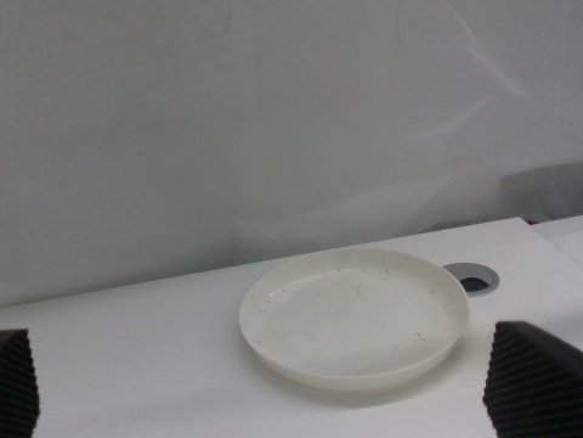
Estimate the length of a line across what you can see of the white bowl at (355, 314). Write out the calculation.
Real size ≈ 17.6 cm
Edges: (239, 319), (468, 319)
Apparent size = 468 - 239 = 229 px
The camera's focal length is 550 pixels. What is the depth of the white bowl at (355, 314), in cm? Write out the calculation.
Distance from the camera = focal length · real size / apparent size = 550 · 17.6 / 229 = 42.3 cm
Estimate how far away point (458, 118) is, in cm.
58.2
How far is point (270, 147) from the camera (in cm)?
56.1
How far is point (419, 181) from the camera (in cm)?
60.5
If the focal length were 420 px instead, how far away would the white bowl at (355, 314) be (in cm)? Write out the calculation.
Distance from the camera = focal length · real size / apparent size = 420 · 17.6 / 229 = 32.3 cm
